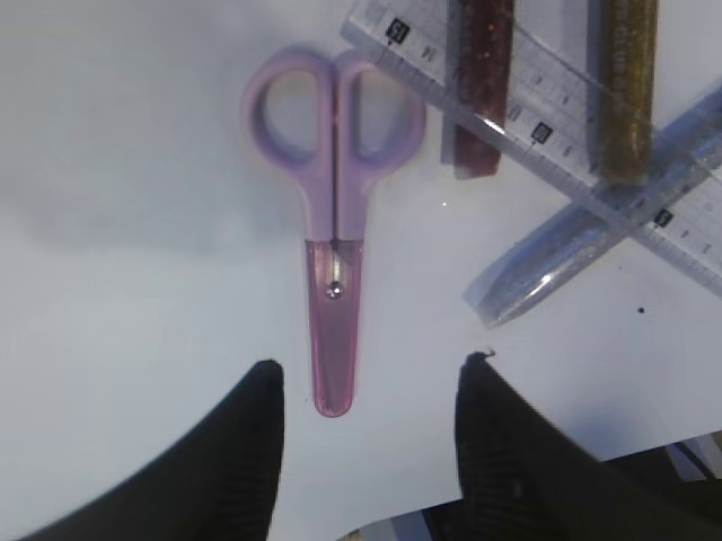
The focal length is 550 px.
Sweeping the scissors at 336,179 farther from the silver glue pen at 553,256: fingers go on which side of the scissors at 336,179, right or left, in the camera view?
Right.
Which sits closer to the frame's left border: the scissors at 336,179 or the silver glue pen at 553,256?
The scissors.
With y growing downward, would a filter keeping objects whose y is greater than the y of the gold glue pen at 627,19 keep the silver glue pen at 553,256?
Yes.
